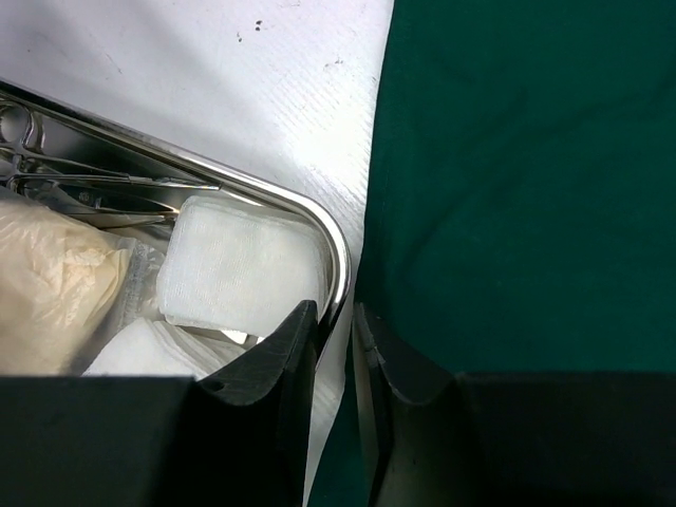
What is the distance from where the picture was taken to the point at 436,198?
184 millimetres

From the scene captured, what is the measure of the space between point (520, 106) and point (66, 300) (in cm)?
21.4

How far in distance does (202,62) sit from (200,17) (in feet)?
0.073

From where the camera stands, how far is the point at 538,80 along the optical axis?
18.0 cm

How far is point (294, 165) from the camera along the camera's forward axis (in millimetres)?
193

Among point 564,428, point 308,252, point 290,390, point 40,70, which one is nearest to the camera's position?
point 564,428

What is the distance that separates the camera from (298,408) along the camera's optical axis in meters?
0.091

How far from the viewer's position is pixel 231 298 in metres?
0.174

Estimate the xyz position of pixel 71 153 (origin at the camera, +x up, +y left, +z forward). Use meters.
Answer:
(0.048, 0.130, 0.203)

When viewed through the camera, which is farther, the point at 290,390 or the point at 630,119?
the point at 630,119

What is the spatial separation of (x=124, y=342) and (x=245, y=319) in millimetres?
56

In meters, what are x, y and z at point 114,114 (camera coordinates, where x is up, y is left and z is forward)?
(0.067, 0.108, 0.202)

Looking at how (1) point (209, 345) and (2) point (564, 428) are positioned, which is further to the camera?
(1) point (209, 345)

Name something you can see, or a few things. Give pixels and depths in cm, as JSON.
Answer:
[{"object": "drape", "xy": [528, 158], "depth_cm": 18.1}]

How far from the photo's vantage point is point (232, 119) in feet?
0.642

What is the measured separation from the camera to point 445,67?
0.605 feet

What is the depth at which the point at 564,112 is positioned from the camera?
0.587 feet

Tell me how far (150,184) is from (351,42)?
115 millimetres
